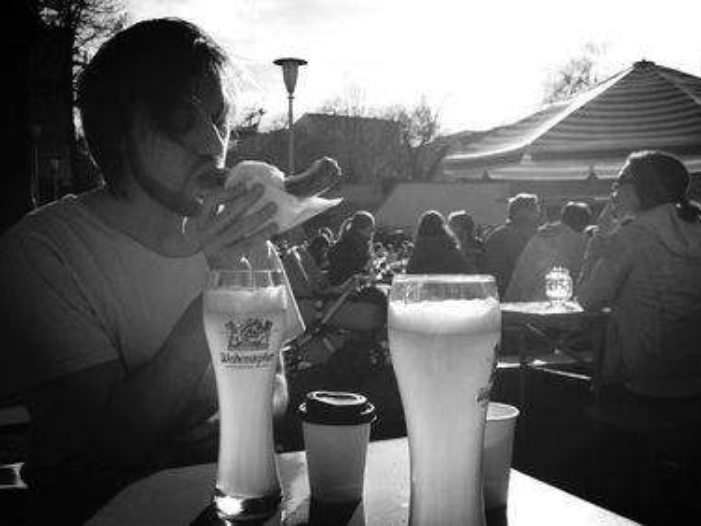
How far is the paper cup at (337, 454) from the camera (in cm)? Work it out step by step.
Edges: (337, 391), (337, 504)
Real size ≈ 16.0 cm
Size in pixels = 504 - 391 = 113 px
Focal length ≈ 740 px
Depth = focal length × real size / size in pixels = 740 × 16.0 / 113 = 104.8 cm
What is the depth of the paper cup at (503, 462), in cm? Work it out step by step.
Edges: (504, 402), (491, 509)
Real size ≈ 15.2 cm
Size in pixels = √((504 - 491)² + (509 - 402)²) = 108 px
Depth = focal length × real size / size in pixels = 740 × 15.2 / 108 = 104.1 cm
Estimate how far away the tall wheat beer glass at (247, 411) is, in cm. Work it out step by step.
Edges: (244, 270), (244, 520)
Real size ≈ 33.4 cm
Size in pixels = 520 - 270 = 250 px
Depth = focal length × real size / size in pixels = 740 × 33.4 / 250 = 98.9 cm
